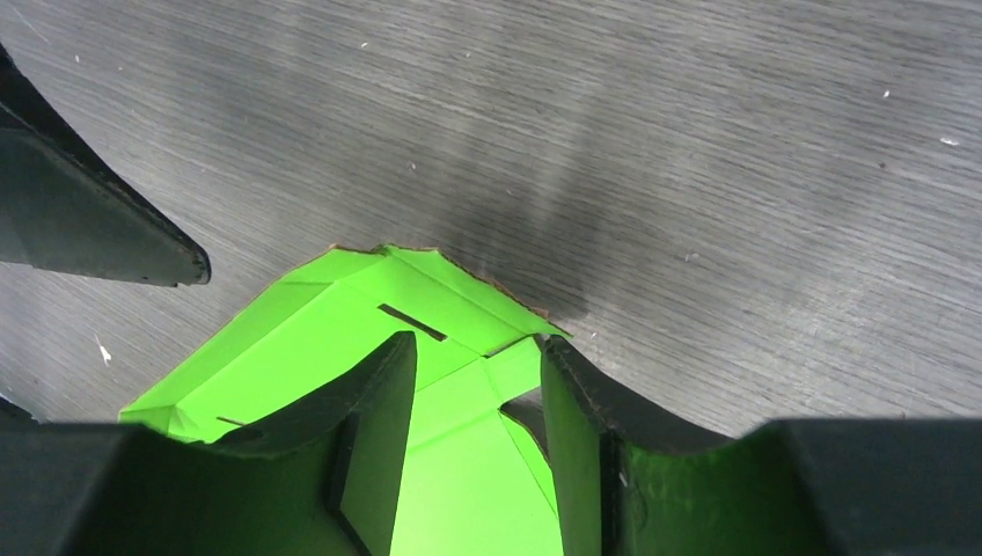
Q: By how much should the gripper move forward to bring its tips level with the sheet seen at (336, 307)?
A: 30 millimeters
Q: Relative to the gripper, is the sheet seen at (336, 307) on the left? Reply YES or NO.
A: YES
